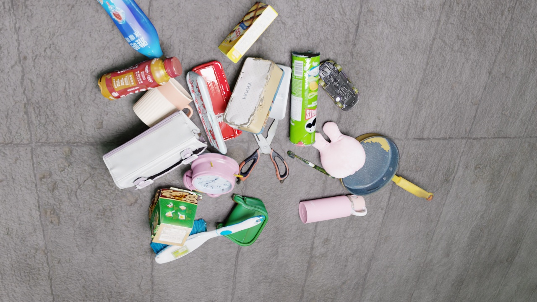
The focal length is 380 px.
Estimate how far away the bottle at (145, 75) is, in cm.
80.5
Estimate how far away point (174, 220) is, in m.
0.913
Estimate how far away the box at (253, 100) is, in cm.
88.8
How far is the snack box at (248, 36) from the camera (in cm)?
85.2
